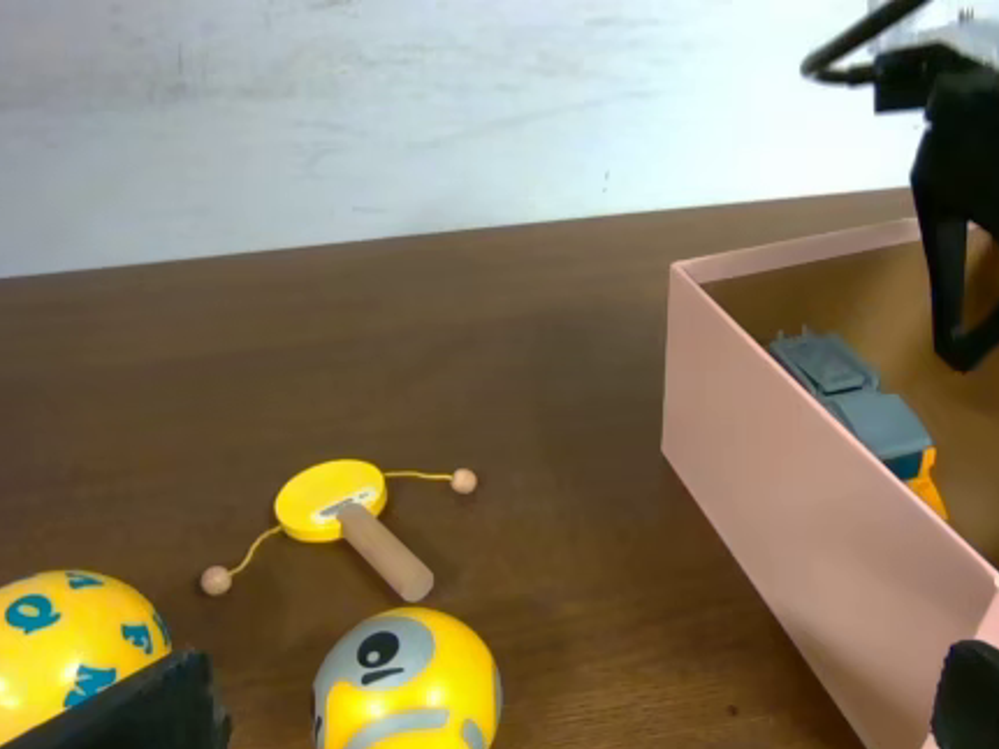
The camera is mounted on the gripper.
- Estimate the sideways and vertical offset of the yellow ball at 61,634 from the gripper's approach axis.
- Left 15.7 centimeters, down 8.4 centimeters.
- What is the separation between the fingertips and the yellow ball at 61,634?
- 20.5 centimeters.
